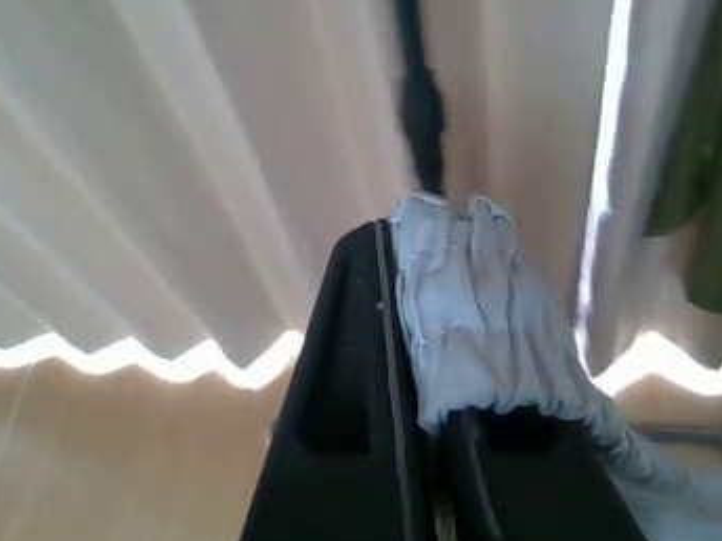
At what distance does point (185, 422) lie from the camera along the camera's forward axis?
1.287m

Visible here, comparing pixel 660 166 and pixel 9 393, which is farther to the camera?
pixel 9 393

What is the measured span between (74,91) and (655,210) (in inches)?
26.17

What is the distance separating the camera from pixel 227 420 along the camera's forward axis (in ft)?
4.167

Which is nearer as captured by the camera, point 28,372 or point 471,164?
point 471,164

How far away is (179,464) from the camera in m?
1.258

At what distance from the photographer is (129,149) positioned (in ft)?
2.723

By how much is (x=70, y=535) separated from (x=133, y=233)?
65.9cm

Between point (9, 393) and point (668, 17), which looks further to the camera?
point (9, 393)

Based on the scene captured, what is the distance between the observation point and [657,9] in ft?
1.850

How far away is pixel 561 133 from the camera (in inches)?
28.30

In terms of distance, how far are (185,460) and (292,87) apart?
0.793m

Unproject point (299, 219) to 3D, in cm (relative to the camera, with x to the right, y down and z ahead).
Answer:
(-8.4, -6.9, 91.5)

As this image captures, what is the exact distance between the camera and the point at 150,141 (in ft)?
2.721

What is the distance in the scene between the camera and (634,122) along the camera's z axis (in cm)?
68.0

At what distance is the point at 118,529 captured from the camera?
1231 millimetres

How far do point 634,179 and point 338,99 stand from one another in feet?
1.125

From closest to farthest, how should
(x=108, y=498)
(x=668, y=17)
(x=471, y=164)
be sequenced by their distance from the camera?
(x=668, y=17)
(x=471, y=164)
(x=108, y=498)

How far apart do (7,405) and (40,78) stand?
0.919m

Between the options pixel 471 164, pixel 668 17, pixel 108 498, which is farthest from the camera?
pixel 108 498

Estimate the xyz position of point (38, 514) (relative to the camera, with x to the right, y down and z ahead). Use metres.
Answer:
(-0.612, 0.465, 1.271)

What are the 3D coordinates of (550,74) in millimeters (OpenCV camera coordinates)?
(183, -190, 661)

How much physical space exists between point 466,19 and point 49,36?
1.345 ft
